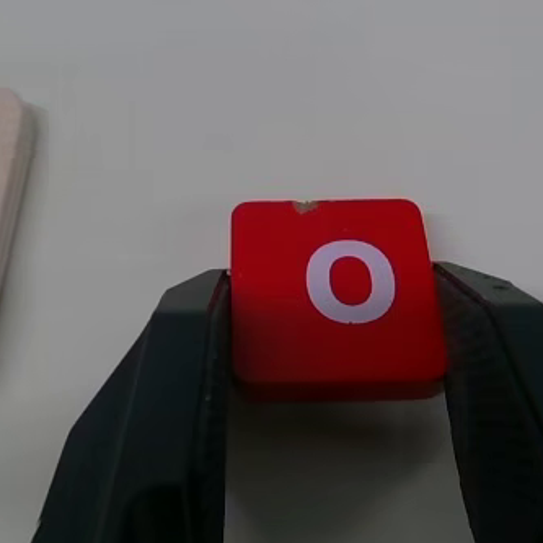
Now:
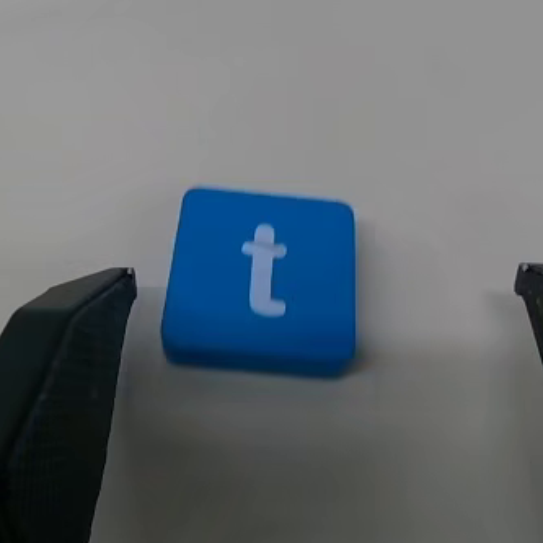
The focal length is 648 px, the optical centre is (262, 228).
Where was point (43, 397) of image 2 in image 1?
on the gripper
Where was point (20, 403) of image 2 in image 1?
on the gripper
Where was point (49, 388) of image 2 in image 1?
on the gripper
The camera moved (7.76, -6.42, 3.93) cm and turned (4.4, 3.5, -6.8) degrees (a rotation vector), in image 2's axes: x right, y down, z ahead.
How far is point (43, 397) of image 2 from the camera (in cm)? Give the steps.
In image 1: it moves with the camera, so can't triangulate
Depth ≈ 6.4 cm
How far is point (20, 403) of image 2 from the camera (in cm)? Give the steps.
In image 1: it moves with the camera, so can't triangulate
Depth ≈ 6.2 cm
